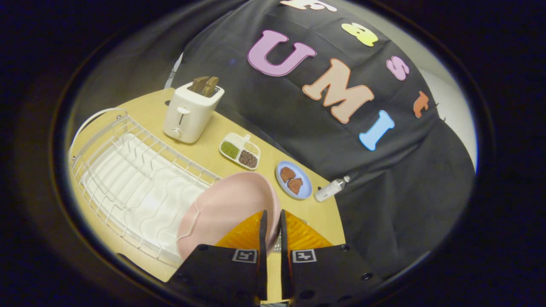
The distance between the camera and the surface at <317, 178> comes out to 77.2 centimeters.
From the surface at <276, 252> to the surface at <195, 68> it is 100.4 centimeters.
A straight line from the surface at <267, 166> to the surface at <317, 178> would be 34.4 centimeters long.
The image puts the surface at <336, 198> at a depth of 103.2 centimeters.
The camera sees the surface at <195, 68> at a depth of 52.1 centimeters.
